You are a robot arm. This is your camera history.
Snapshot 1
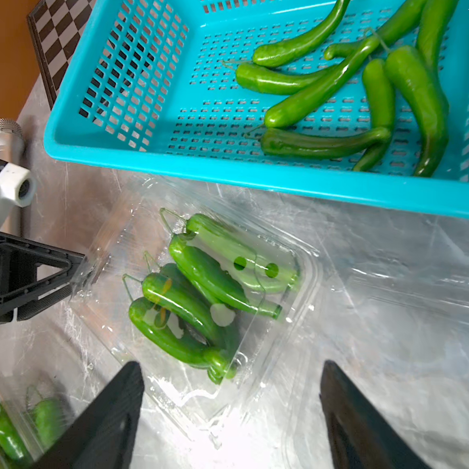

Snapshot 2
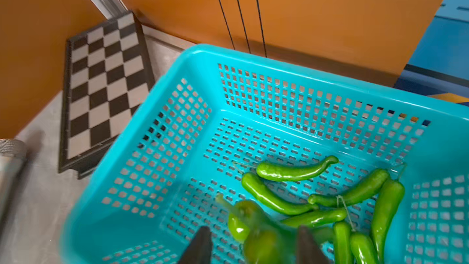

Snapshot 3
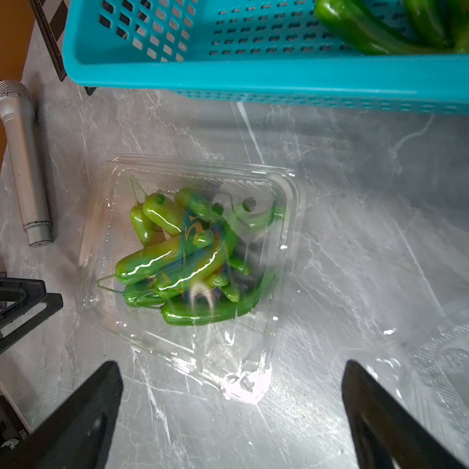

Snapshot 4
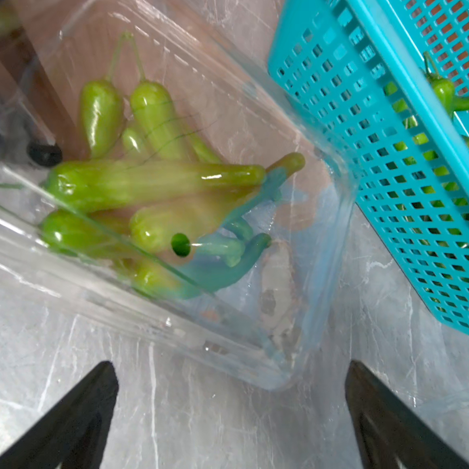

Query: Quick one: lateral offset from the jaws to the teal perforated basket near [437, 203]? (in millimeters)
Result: right: 136
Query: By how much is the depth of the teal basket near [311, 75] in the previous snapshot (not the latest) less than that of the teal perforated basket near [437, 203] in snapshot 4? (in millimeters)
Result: 71
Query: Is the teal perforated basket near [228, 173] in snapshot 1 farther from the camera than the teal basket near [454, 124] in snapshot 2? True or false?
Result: False
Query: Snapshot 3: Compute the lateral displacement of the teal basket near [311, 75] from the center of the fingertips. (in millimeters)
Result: right: 32
